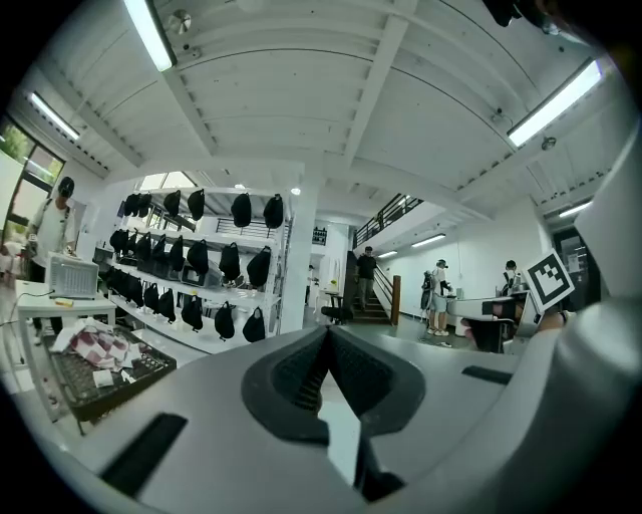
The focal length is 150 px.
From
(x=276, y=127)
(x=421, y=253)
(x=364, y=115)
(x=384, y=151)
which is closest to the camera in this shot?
(x=364, y=115)

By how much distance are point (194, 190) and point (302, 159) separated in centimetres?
128.2

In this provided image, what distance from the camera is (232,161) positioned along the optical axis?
65.39 inches

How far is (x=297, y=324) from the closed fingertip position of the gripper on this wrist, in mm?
1481

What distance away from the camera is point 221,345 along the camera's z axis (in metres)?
0.918

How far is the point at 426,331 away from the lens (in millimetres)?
2791

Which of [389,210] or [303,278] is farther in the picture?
[389,210]

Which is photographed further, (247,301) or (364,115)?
(364,115)

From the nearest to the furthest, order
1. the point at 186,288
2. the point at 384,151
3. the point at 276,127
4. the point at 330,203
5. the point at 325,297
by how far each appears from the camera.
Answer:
the point at 186,288 → the point at 276,127 → the point at 384,151 → the point at 325,297 → the point at 330,203

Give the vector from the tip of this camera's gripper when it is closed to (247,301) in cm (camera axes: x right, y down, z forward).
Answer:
(-53.1, 27.0, 84.8)

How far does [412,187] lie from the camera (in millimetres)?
1926

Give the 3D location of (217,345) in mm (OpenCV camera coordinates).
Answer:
(-793, 683, 900)

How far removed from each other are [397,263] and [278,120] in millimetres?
5758

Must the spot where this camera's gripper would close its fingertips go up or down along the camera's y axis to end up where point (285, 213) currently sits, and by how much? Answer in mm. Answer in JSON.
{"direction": "up", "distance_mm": 364}

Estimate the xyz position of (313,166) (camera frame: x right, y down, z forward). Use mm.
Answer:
(-122, -1103, 1729)

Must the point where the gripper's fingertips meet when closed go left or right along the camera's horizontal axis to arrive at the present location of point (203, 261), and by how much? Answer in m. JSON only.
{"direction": "left", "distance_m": 0.867}

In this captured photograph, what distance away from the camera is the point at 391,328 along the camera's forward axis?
3053mm

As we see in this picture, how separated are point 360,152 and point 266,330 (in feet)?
7.133

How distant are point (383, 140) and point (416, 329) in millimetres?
3727

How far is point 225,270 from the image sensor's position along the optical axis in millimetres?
917

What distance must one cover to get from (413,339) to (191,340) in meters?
3.185

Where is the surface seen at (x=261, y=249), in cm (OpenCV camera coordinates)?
(-49.2, -4.2, 115.6)

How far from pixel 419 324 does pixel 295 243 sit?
391.1 cm

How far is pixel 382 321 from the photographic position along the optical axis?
3458mm

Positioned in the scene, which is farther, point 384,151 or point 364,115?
point 384,151

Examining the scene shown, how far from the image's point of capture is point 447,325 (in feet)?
9.956

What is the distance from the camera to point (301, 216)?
5.277 ft
